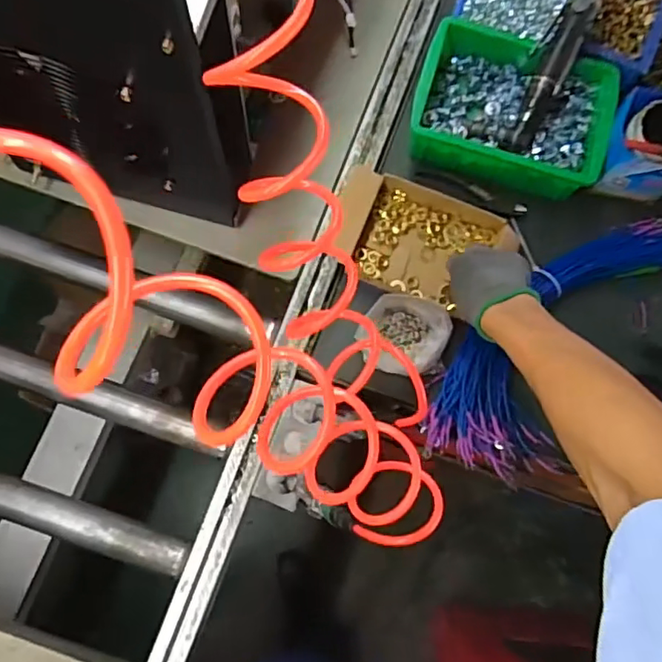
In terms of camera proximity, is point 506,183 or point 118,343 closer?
point 118,343

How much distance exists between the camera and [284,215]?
0.764 meters

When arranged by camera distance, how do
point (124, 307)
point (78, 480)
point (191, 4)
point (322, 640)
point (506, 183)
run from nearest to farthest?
point (124, 307)
point (191, 4)
point (506, 183)
point (78, 480)
point (322, 640)

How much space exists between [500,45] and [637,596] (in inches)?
28.63

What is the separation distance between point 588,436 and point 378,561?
1040 millimetres

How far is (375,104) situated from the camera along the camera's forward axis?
0.818 meters

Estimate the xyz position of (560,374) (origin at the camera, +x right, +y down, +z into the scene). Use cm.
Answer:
(17.7, 3.4, 43.4)

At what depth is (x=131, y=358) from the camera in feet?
3.139

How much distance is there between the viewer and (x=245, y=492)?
2.248ft

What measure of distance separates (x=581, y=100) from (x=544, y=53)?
85 millimetres

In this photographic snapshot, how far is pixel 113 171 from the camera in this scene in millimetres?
649

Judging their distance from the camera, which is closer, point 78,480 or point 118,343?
point 118,343

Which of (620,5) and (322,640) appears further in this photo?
(322,640)

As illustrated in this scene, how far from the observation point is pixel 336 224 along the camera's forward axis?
0.440 m

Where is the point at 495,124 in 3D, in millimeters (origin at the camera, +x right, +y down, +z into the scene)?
(227, -283, 786)

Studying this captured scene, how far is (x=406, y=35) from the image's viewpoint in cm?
84.8

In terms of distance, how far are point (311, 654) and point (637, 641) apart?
1204mm

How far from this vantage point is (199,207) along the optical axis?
70.3 cm

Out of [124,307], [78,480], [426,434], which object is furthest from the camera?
[78,480]

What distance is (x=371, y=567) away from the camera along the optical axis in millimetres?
1317

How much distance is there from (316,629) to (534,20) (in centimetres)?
126.1

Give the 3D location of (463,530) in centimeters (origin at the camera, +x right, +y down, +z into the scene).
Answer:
(31.5, 47.1, 133.4)

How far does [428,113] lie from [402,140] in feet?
0.161
